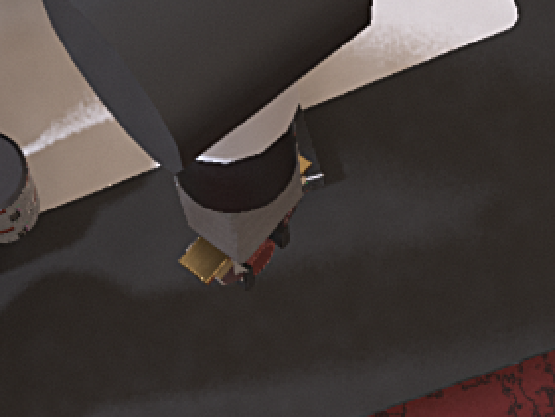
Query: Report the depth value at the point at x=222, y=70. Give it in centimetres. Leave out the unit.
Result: 45
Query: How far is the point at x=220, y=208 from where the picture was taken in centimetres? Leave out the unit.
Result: 59
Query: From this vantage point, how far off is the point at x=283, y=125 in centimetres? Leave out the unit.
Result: 54
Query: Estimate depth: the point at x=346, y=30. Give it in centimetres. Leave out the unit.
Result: 49
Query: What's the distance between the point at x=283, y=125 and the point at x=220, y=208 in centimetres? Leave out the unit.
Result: 8
